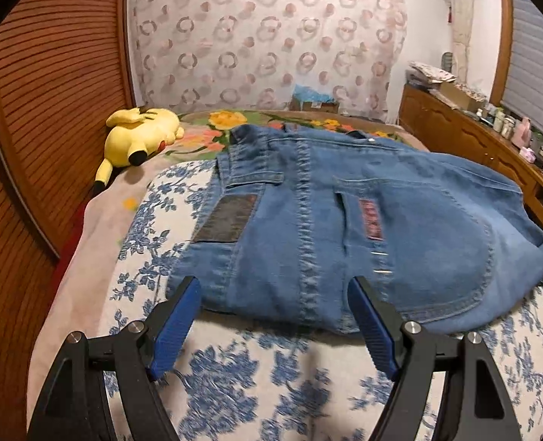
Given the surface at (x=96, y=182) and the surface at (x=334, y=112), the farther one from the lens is the surface at (x=334, y=112).
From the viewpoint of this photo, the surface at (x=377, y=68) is 154.5 cm away.
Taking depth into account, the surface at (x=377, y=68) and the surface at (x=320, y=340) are 214.9 cm apart.
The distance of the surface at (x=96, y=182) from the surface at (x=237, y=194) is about 68.8 cm.
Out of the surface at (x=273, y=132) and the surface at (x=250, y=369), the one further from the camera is the surface at (x=273, y=132).
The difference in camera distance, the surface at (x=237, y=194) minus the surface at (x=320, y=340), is 8.4 cm.
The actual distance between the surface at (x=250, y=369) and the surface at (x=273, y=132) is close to 23.0 cm.
